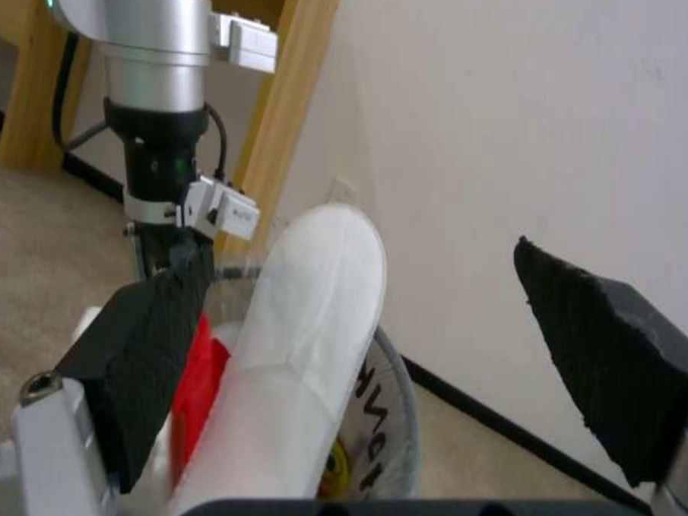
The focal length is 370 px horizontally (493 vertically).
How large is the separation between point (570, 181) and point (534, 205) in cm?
12.3

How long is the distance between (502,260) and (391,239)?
0.37 metres

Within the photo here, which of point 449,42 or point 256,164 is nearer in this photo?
point 256,164

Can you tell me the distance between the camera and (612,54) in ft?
3.75

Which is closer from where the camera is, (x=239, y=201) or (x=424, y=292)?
(x=239, y=201)

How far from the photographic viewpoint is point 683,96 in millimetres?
1154

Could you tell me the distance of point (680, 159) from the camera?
1.18 metres

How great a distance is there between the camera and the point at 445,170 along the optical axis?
1.22 m

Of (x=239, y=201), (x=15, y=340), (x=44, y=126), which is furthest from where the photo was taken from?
(x=44, y=126)

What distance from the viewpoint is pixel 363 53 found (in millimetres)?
1173

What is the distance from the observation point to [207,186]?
0.928ft

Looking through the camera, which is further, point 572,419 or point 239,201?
point 572,419

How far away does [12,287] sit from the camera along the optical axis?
2.143 ft

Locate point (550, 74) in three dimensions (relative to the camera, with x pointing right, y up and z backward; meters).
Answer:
(0.640, 0.429, -1.160)

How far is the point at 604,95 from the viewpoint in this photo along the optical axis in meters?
1.16

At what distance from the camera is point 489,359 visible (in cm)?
127.7

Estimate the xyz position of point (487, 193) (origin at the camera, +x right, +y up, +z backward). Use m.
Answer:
(0.471, 0.158, -1.225)

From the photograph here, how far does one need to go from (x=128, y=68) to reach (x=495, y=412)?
134.5cm

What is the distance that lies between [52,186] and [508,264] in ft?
4.79

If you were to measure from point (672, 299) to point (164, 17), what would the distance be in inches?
62.13

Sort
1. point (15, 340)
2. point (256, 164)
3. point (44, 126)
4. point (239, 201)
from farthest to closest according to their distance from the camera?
point (44, 126) → point (256, 164) → point (15, 340) → point (239, 201)

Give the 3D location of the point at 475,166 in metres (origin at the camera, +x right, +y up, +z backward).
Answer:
(0.427, 0.223, -1.215)

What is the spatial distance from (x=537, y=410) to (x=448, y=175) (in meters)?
0.69
